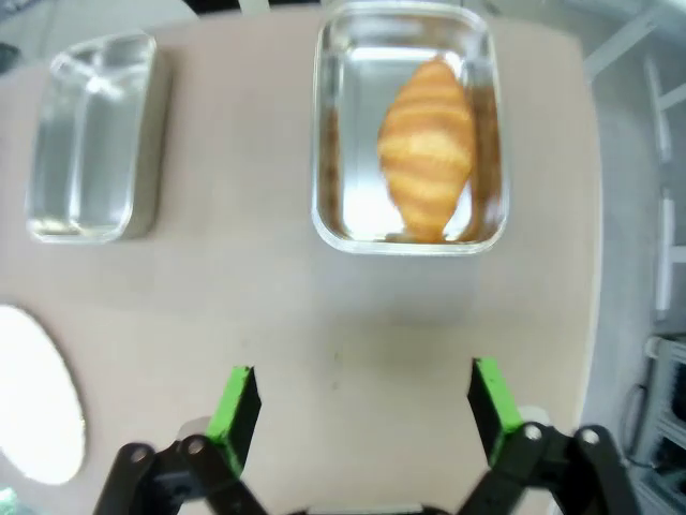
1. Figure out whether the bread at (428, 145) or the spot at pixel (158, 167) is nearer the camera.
the bread at (428, 145)
